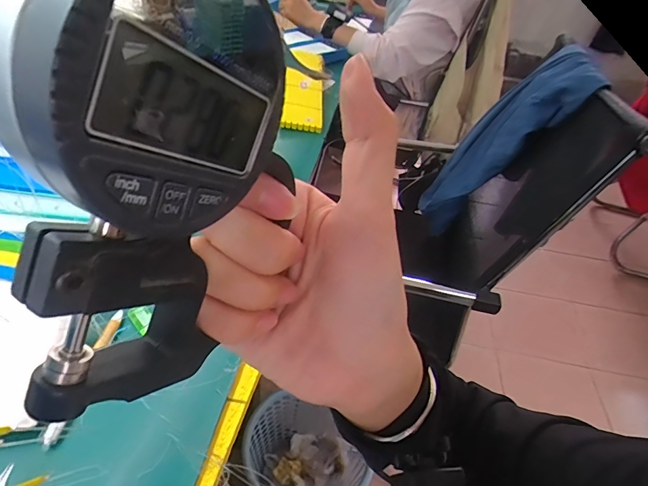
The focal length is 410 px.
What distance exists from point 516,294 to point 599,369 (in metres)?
0.360

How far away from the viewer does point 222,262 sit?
13.8 centimetres

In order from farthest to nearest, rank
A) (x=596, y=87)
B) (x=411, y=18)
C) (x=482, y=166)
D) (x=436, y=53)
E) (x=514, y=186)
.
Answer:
(x=436, y=53), (x=411, y=18), (x=514, y=186), (x=482, y=166), (x=596, y=87)

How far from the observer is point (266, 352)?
16.4cm

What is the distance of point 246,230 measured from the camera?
0.136 metres

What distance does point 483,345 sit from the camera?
4.726 feet

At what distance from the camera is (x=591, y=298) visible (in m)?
1.668

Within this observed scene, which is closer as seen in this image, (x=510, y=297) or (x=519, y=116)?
(x=519, y=116)

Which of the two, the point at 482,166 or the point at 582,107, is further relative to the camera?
the point at 482,166

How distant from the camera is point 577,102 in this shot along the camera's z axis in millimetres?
652

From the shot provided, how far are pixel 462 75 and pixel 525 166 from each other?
0.766 meters

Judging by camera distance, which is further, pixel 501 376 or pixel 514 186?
pixel 501 376

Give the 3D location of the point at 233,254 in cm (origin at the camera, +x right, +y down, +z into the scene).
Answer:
(-3.0, 0.4, 13.7)

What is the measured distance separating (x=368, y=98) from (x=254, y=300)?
3.22 inches

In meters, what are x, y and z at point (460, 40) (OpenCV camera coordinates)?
(0.464, -0.691, 1.396)

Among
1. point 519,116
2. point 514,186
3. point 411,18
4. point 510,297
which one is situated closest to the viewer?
point 519,116

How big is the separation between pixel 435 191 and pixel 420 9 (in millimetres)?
614

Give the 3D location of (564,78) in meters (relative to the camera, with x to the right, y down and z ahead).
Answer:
(0.393, -0.269, 0.671)

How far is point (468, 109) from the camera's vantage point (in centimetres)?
152.5

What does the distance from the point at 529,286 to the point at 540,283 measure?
0.179ft

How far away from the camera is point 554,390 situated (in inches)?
57.09

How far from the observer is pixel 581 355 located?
1435 millimetres

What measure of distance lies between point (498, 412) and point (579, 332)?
1.473m
